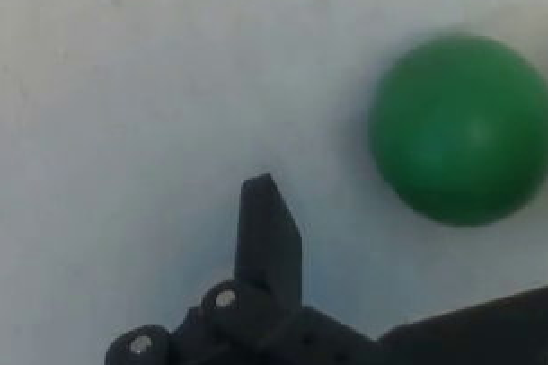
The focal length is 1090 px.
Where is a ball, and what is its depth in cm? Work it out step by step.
Location: (462, 130)
Opposite edges: (396, 61), (531, 196)
Span in the image = √((531 − 396)² + (196 − 61)²) = 191 px
Physical span ≈ 4.4 cm
Distance = focal length × physical span / span in the image = 1090 × 4.4 / 191 = 25.1 cm
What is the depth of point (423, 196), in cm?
25.0
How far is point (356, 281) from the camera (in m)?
0.312
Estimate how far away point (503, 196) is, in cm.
24.7
